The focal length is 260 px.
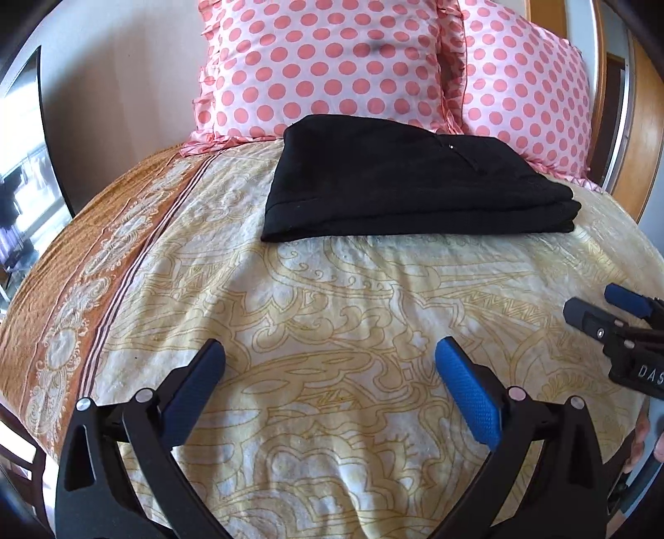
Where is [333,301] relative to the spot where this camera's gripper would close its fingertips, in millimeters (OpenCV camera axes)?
(2, -19, 6)

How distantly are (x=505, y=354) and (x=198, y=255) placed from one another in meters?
0.204

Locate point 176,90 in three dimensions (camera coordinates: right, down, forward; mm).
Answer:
(-355, -414, 390)

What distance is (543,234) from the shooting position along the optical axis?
0.189 meters

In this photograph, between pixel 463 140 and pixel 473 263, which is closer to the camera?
pixel 473 263

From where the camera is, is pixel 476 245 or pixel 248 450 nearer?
pixel 248 450

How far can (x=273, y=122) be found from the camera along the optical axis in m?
0.354

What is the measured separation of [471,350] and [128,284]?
0.733 feet

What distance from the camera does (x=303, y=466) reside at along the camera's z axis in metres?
0.076

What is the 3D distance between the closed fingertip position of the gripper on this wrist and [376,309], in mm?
28

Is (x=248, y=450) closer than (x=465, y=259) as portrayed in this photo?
Yes

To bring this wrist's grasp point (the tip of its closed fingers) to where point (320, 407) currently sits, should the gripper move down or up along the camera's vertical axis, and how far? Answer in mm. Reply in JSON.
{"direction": "down", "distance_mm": 22}

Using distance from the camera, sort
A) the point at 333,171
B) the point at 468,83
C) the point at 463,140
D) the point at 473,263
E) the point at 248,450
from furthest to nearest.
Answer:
the point at 468,83
the point at 463,140
the point at 333,171
the point at 473,263
the point at 248,450

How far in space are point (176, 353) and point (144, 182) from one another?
32.5 cm

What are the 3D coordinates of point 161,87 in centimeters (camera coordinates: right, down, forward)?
(-39.7, -42.9, 37.5)

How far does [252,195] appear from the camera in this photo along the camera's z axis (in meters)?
0.229

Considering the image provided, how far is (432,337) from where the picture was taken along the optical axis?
118 mm

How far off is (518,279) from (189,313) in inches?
8.37

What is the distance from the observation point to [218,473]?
2.74 inches

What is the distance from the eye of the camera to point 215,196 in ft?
0.754

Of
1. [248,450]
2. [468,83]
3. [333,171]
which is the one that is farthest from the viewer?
[468,83]

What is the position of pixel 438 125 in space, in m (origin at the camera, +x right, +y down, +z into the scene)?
(0.182, -0.249, 0.356)

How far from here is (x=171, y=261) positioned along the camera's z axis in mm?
159

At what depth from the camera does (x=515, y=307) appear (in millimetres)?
127

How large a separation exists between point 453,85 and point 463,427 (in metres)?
0.561

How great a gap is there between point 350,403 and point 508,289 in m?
0.124

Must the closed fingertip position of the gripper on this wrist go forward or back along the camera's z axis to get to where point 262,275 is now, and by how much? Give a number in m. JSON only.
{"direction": "forward", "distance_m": 0.020}
